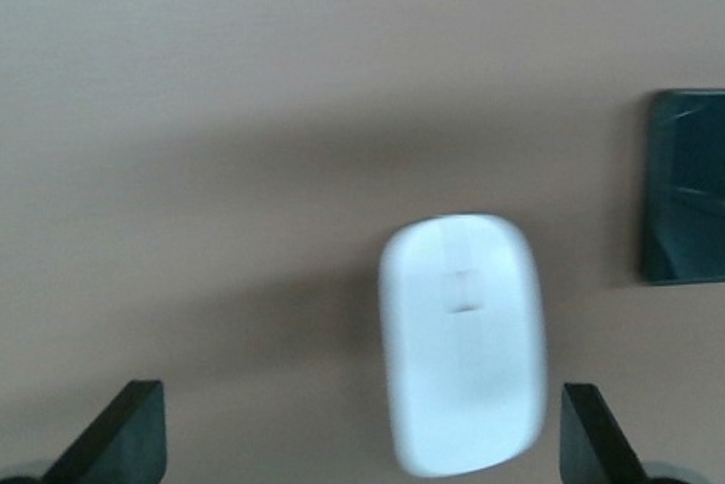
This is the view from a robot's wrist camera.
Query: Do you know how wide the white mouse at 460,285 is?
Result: 3 in
